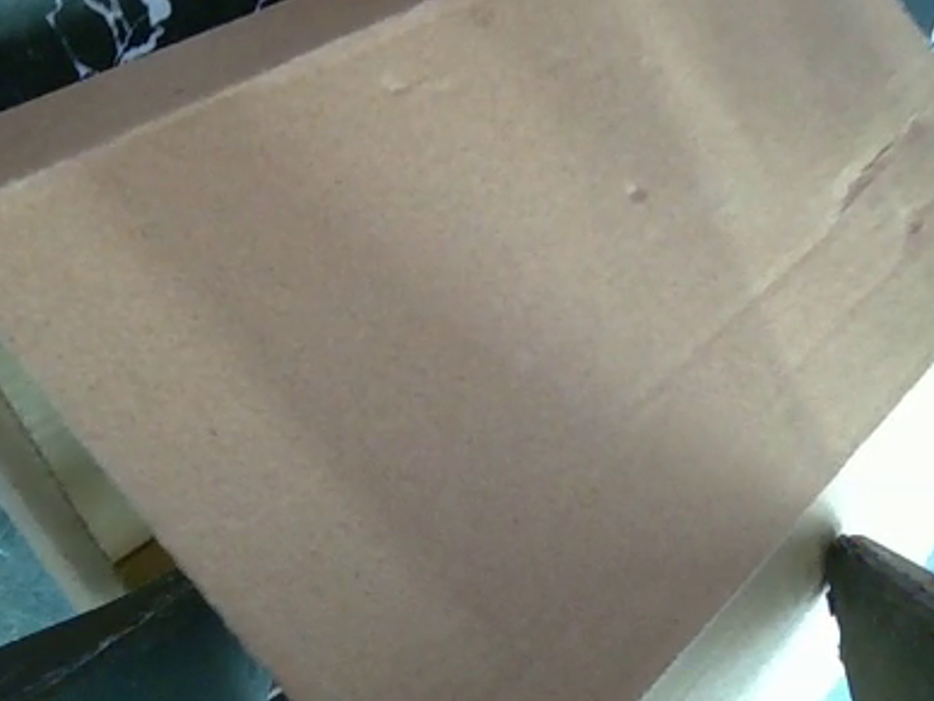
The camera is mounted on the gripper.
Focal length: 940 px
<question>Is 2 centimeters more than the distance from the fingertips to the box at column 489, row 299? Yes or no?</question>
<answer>No</answer>
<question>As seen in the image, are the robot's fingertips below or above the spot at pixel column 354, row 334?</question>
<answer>Below</answer>
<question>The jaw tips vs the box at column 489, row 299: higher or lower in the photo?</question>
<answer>Lower</answer>
